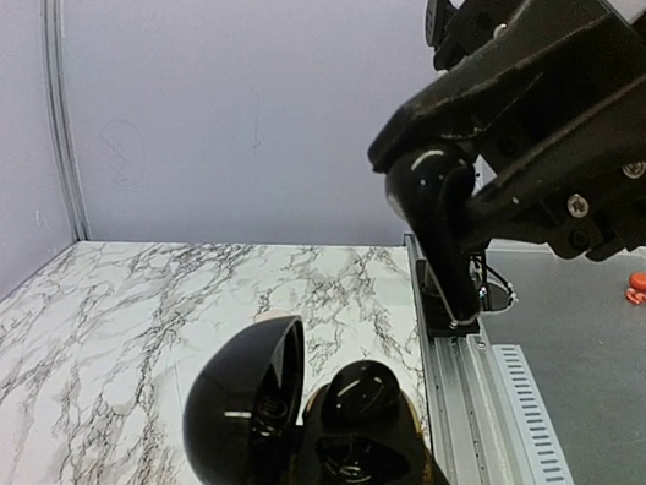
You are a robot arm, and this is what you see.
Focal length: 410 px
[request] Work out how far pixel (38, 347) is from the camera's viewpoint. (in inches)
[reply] 18.8 in
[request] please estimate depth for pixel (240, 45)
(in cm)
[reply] 67.2 cm
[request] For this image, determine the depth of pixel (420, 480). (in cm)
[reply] 6.3 cm
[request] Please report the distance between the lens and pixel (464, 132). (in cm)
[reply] 7.2 cm
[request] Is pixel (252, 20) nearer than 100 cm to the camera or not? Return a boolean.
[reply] True
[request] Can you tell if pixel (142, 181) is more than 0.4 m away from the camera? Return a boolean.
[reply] True
